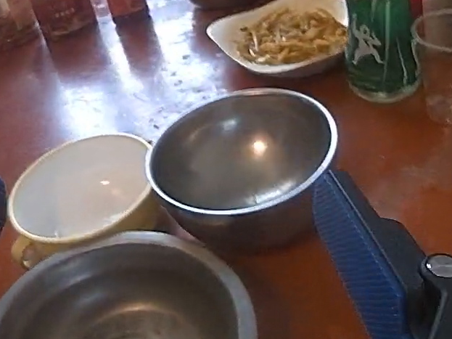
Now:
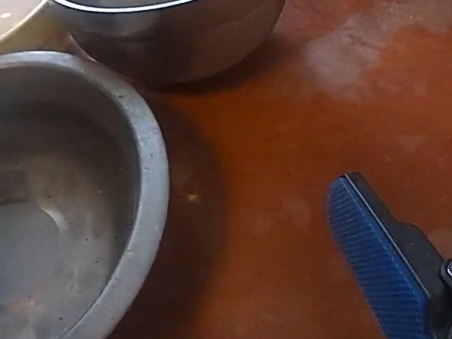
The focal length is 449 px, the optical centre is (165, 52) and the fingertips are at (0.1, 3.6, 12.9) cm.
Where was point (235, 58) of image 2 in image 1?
[296, 230]
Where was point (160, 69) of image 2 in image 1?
[243, 244]
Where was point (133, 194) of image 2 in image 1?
[231, 338]
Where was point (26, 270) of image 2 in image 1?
out of view
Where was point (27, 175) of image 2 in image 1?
[141, 318]
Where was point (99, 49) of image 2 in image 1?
[196, 231]
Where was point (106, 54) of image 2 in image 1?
[202, 235]
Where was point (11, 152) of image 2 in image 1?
[127, 303]
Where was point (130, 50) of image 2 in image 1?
[221, 234]
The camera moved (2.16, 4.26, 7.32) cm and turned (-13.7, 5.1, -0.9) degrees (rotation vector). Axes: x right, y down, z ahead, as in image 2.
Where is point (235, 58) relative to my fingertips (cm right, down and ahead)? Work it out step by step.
In image 1: (296, 230)
Lens distortion: too large to triangulate
Depth by eye ≈ 18.6 cm
Right of the camera = (x - centre x) · depth / focal length = (235 - 165) · 18.6 / 449 = 2.9 cm
Down from the camera = (y - centre y) · depth / focal length = (58 - 52) · 18.6 / 449 = 0.2 cm
Offset = (right, down, depth) - fingertips = (2.9, 0.2, 18.6) - (0.1, 3.6, 12.9) = (2.8, -3.4, 5.7) cm
Would closing now pinch that exact spot? no
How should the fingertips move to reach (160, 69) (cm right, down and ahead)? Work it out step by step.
In image 1: (243, 244)
Lens distortion: too large to triangulate
Depth by eye ≈ 18.2 cm
Right of the camera = (x - centre x) · depth / focal length = (160 - 165) · 18.2 / 449 = -0.2 cm
Down from the camera = (y - centre y) · depth / focal length = (69 - 52) · 18.2 / 449 = 0.7 cm
Offset = (right, down, depth) - fingertips = (-0.2, 0.7, 18.2) - (0.1, 3.6, 12.9) = (-0.3, -2.9, 5.3) cm
Would closing now pinch that exact spot? no
